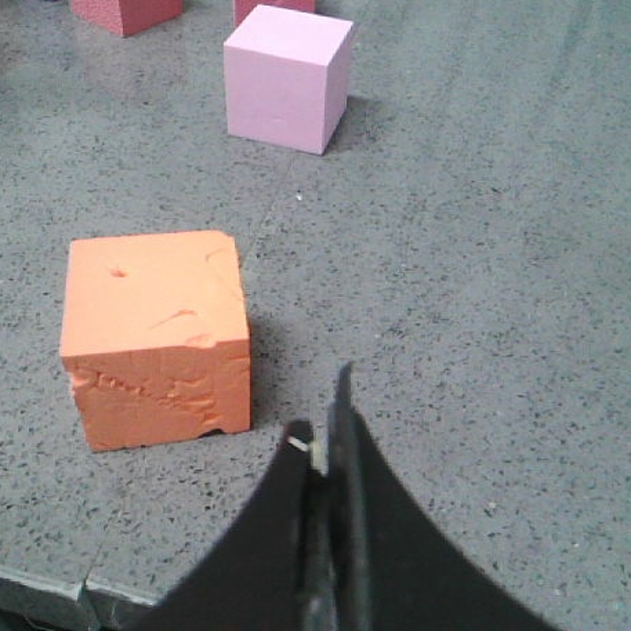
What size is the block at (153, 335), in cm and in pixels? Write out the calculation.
Physical size ≈ 8.2 cm
Edges: (142, 235), (165, 441)
Apparent size = √((165 - 142)² + (441 - 235)²) = 207 px
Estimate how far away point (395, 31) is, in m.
0.557
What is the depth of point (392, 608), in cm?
6.4
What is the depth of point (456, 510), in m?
0.260
